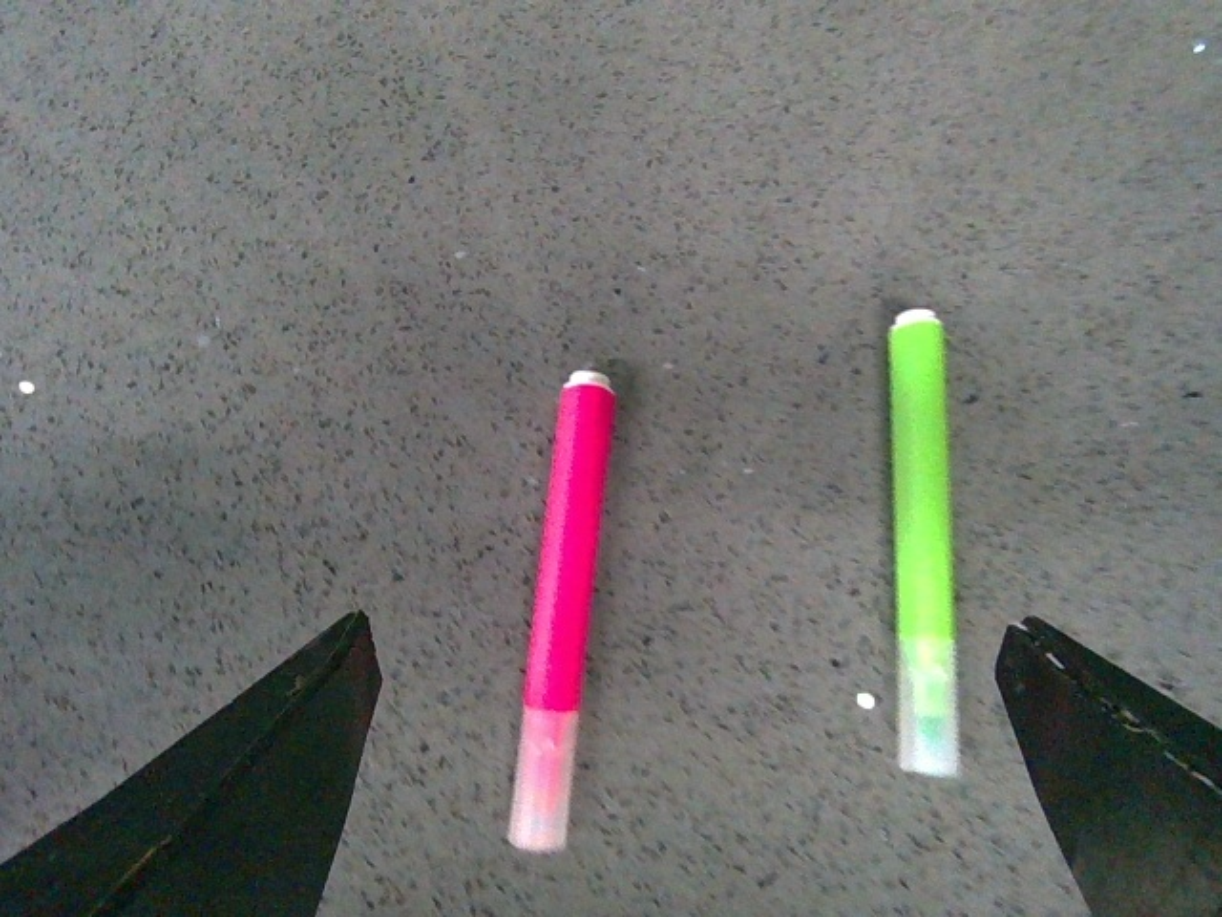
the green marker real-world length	0.129m.
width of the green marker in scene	0.015m.
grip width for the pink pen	0.014m.
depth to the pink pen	0.218m.
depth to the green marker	0.220m.
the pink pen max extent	0.131m.
